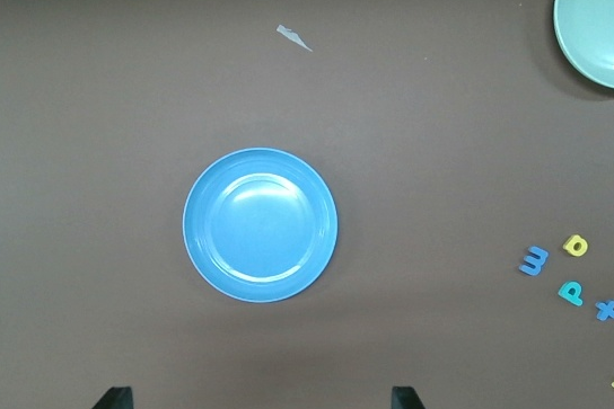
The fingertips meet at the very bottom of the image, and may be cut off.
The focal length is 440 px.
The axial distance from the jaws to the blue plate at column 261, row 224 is 0.416 metres.
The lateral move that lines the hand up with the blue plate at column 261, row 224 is 0.030 metres left.
